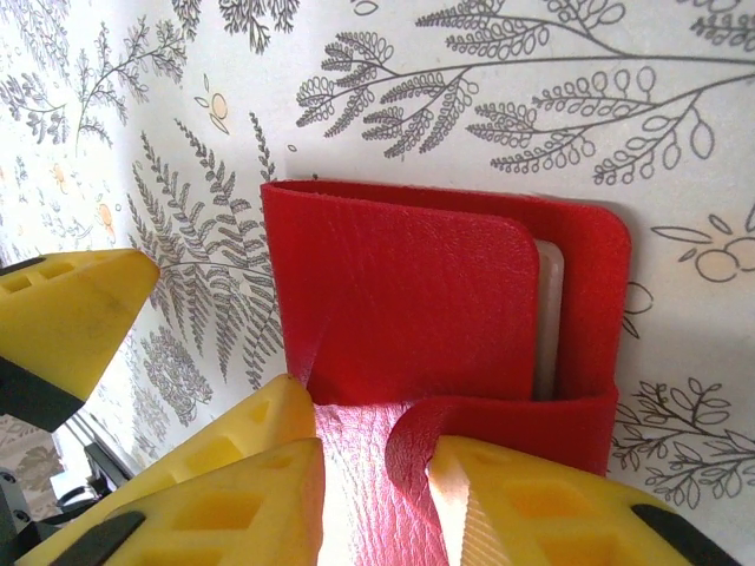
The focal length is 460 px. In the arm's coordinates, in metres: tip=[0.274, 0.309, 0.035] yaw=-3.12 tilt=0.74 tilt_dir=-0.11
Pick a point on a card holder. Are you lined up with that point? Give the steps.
Card holder: at (401, 307)
Going straight down, the gripper lands at: (398, 448)
Error right in the image ~ -0.003 m
Error up in the image ~ 0.030 m
Image right, in the arm's axes = (cos(yaw), sin(yaw)) = (cos(-3.12), sin(-3.12)) = (-1.000, -0.022)
Image up, in the arm's axes = (-sin(yaw), cos(yaw)) = (0.022, -1.000)
Move = error right * image right + error up * image up = -0.003 * (-1.000, -0.022) + 0.030 * (0.022, -1.000) = (0.004, -0.030) m
Goal = tip + move = (0.274, 0.309) + (0.004, -0.030) = (0.278, 0.279) m
Length of the move = sqrt(0.004**2 + (-0.030)**2) = 0.030 m
Lined up (within 0.02 m)? 0.030 >= 0.02, so no
